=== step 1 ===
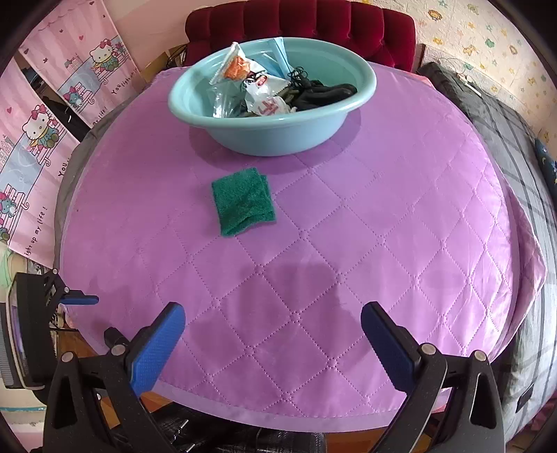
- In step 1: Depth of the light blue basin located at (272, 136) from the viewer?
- 201 mm
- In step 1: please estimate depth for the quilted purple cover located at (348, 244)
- 215 mm
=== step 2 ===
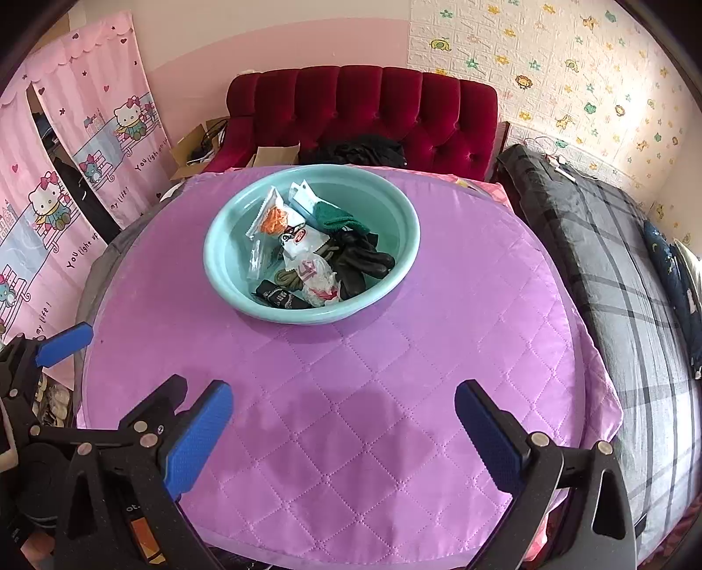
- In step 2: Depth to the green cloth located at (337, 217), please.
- 347 mm
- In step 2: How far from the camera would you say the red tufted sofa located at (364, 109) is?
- 926 mm
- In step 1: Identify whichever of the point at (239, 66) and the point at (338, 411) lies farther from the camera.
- The point at (239, 66)
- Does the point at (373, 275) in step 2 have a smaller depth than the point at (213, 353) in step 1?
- No
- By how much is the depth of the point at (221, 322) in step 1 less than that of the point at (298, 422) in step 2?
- 80 mm
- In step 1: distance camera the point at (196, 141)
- 292 mm
